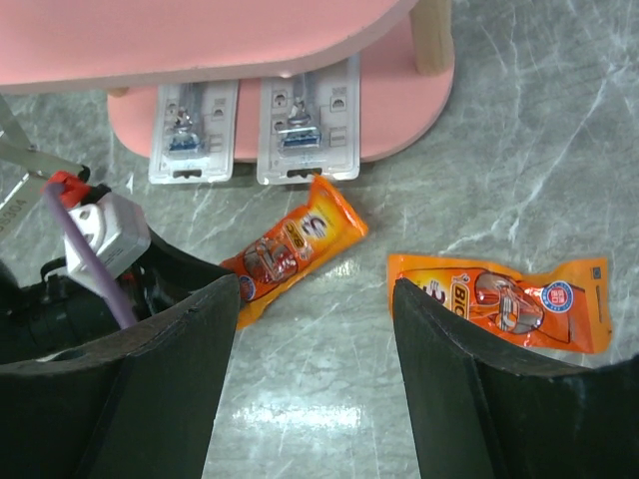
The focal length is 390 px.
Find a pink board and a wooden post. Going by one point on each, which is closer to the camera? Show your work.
Pink board: pixel (402, 102), depth ≈ 36.1 cm
Wooden post: pixel (433, 20), depth ≈ 28.1 cm
Comparison: 28.1 < 36.1
Closer: wooden post
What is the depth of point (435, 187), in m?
0.37
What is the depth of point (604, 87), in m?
0.34
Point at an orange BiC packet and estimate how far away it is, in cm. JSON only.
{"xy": [555, 309], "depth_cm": 30.1}
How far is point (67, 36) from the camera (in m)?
0.26
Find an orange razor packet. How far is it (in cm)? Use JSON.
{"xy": [320, 229], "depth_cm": 35.8}
